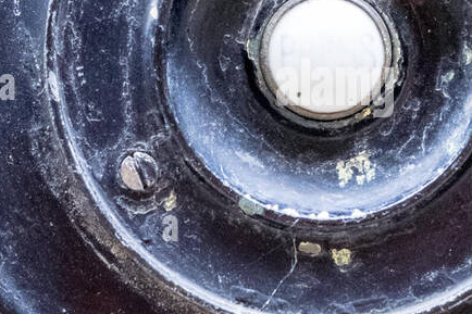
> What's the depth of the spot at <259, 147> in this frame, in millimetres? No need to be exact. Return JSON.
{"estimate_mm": 146}
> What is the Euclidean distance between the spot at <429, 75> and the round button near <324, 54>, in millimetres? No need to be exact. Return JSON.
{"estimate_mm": 12}
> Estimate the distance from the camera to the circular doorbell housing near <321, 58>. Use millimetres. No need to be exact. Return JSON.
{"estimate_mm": 141}
